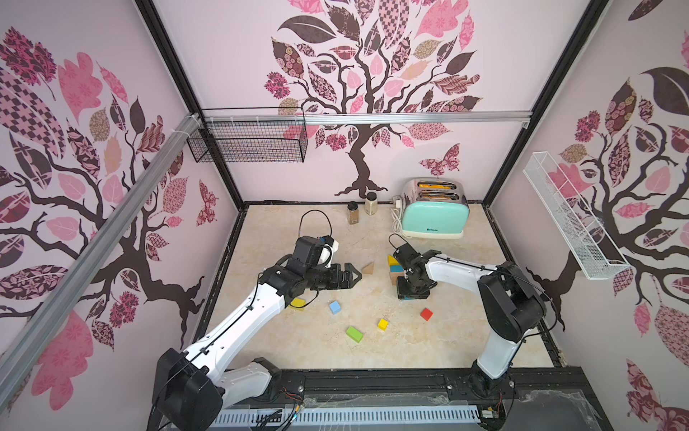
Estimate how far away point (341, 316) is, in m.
0.89
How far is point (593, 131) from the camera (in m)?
0.73
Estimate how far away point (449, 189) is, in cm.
103.9
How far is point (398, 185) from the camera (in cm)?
121.3
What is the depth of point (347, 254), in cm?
106.8
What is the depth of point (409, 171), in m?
1.17
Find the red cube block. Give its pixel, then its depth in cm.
(426, 313), 89.2 cm
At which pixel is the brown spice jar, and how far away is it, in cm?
(354, 214), 112.8 cm
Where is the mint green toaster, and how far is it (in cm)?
(433, 208), 99.2 cm
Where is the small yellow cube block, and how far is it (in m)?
(383, 324), 0.859 m
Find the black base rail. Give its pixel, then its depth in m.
(541, 399), 0.734 m
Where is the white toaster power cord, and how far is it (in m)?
(397, 202), 1.092 m
